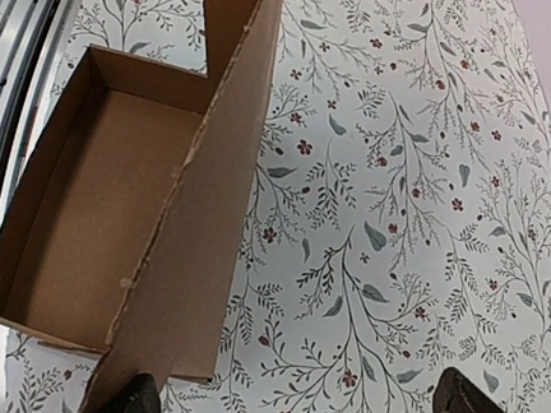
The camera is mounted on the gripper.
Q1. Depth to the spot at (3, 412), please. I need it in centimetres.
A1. 30.9 centimetres

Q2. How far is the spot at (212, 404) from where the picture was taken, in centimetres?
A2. 36.2 centimetres

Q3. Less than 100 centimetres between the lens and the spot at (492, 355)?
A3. yes

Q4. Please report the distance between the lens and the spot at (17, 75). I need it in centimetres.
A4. 39.8 centimetres

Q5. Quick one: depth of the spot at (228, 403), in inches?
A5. 14.4 inches

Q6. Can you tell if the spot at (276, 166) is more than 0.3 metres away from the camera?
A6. yes

